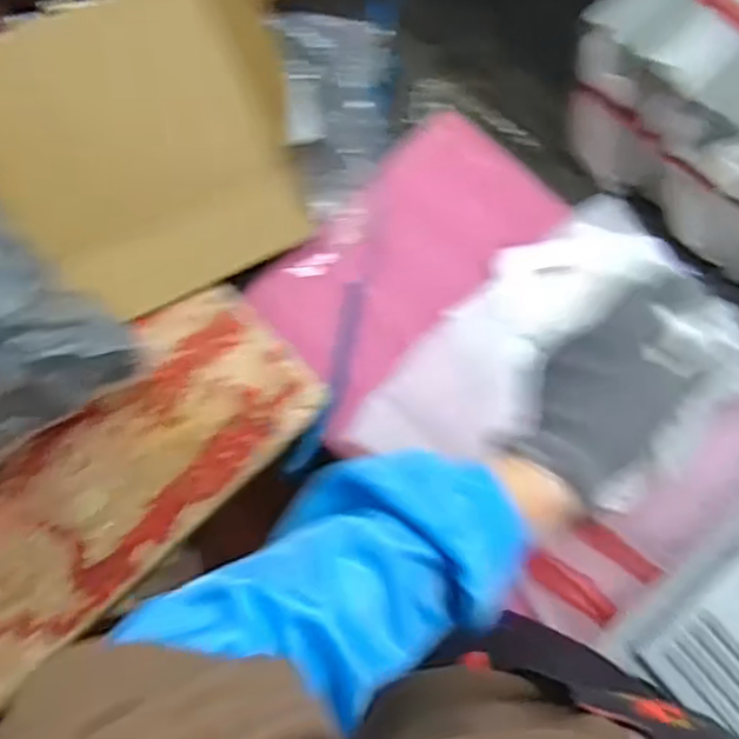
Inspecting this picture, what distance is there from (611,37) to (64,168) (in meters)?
0.446

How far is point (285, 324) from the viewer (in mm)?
663

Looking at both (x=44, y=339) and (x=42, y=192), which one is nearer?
(x=44, y=339)

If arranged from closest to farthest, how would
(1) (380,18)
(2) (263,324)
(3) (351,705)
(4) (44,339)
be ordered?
1. (3) (351,705)
2. (4) (44,339)
3. (2) (263,324)
4. (1) (380,18)

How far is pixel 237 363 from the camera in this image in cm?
64.3

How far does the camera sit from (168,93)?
2.281 feet

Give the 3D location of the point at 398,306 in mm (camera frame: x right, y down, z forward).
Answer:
(27, -56, 688)

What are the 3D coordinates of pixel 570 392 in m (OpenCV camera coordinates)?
(0.108, 0.012, 0.411)

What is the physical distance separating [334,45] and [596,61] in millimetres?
257

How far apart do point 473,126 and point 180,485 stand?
15.72 inches

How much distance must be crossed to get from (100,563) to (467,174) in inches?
17.35

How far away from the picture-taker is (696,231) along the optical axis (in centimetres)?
61.3

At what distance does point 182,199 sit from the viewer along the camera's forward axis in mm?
687

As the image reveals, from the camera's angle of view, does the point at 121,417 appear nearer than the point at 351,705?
No

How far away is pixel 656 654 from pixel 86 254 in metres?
0.528

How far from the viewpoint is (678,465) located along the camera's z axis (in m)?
0.604

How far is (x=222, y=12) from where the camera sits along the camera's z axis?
0.702 m

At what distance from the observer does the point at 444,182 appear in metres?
0.698

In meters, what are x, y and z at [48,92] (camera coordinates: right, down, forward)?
(-0.262, -0.230, 0.674)

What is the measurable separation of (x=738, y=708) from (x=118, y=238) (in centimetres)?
58.0

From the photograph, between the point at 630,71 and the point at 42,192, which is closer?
the point at 630,71

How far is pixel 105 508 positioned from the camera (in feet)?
2.062

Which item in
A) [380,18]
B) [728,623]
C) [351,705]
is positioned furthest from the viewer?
[380,18]
